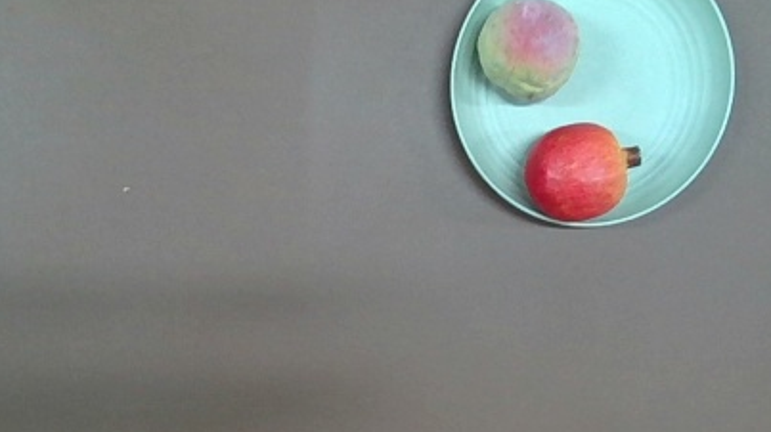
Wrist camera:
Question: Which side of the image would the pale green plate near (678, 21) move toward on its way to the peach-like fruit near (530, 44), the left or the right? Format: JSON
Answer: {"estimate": "left"}

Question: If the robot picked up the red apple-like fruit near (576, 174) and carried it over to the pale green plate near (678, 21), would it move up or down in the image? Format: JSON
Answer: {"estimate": "up"}

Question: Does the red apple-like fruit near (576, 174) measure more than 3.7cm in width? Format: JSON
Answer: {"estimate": true}

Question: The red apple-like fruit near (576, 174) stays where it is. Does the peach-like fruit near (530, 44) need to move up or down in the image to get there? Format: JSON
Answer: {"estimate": "down"}

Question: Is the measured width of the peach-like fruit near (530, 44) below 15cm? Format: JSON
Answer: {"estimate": true}

